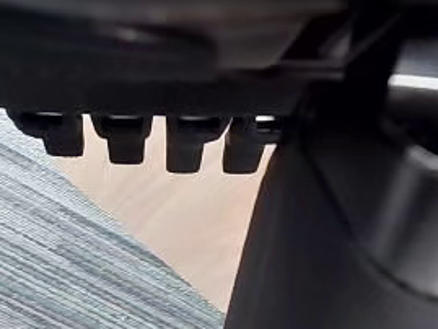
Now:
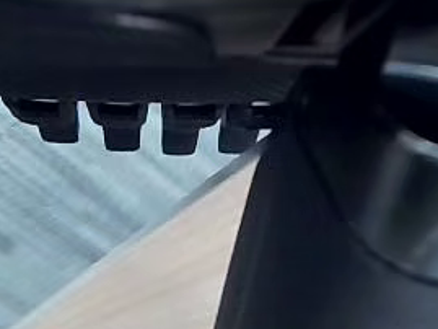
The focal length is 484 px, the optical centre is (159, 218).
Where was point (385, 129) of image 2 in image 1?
on the gripper
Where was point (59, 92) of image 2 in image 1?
on the gripper
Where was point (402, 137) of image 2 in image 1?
on the gripper
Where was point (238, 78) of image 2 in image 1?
on the gripper
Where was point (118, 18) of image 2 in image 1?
on the gripper
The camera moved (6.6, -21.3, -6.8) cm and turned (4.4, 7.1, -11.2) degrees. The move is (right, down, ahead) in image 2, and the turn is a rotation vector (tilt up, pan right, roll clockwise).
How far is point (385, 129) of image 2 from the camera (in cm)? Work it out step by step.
Match in image 1: it moves with the camera, so can't triangulate
Estimated depth ≈ 4.5 cm
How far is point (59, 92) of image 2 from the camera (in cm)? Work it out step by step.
Match in image 1: it moves with the camera, so can't triangulate
Estimated depth ≈ 7.4 cm
